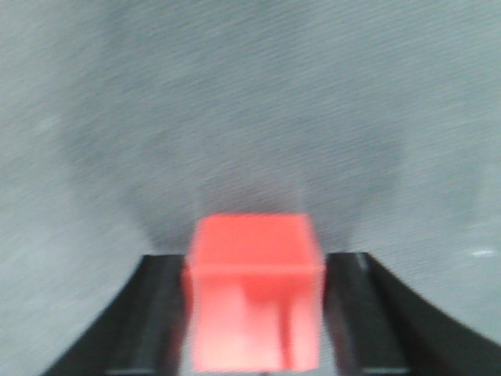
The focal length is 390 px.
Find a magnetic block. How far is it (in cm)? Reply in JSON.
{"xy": [254, 269], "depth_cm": 9.6}
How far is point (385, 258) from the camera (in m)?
0.136
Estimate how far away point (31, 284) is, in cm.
14.1
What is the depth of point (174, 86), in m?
0.116
